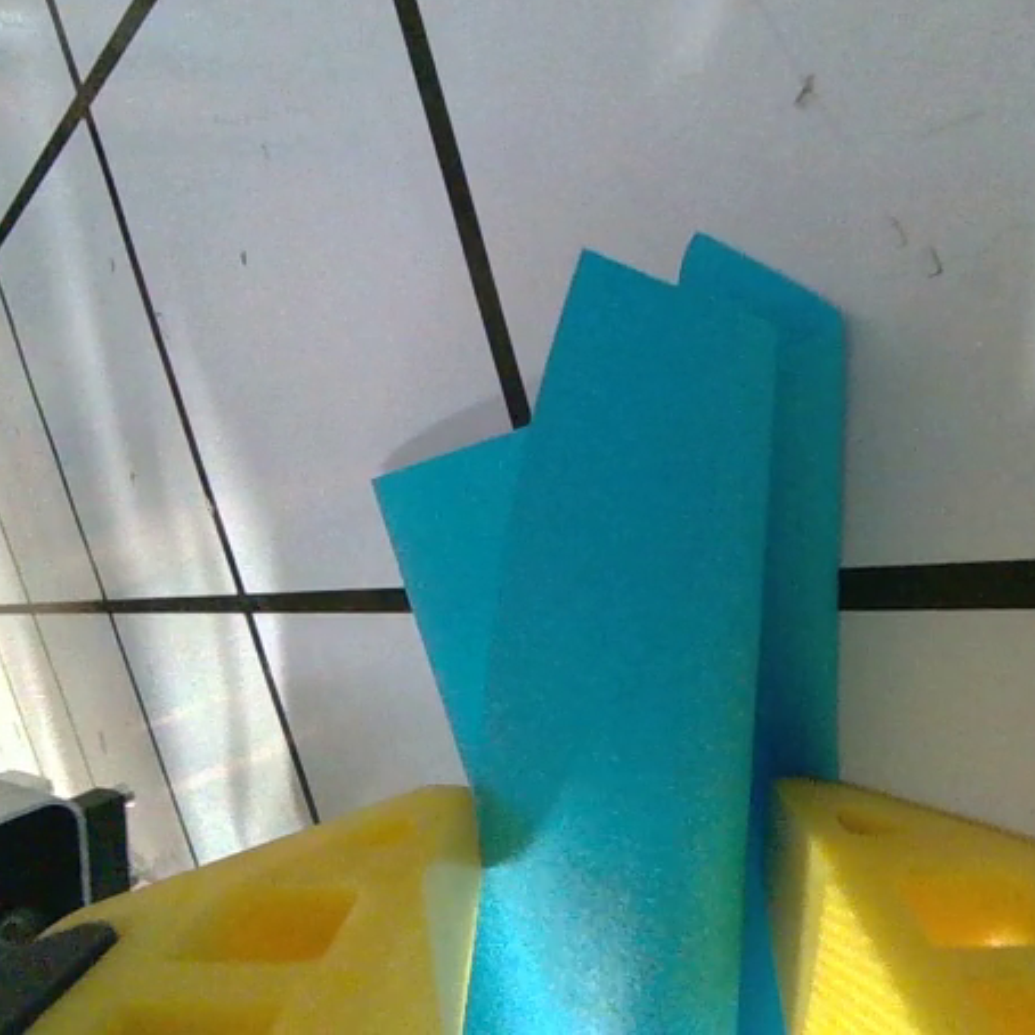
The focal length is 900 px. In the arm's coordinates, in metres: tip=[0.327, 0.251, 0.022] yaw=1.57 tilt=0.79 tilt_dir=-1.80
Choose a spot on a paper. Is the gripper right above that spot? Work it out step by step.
Paper: pixel (646, 628)
Going straight down, the gripper lands at: (618, 829)
Error right in the image ≈ 0.005 m
Error up in the image ≈ 0.026 m
Image right, in the arm's axes = (cos(yaw), sin(yaw)) = (cos(1.57), sin(1.57)) = (0.001, 1.000)
Image up, in the arm's axes = (-sin(yaw), cos(yaw)) = (-1.000, 0.001)
Move = error right × image right + error up × image up = 0.005 × (0.001, 1.000) + 0.026 × (-1.000, 0.001) = (-0.026, 0.005) m
Target = tip + move = (0.327, 0.251) + (-0.026, 0.005) = (0.301, 0.256) m
Length of the move = √((-0.026)² + 0.005²) = 0.026 m
Lined up (within 0.02 m)? 0.026 ≥ 0.02, so no
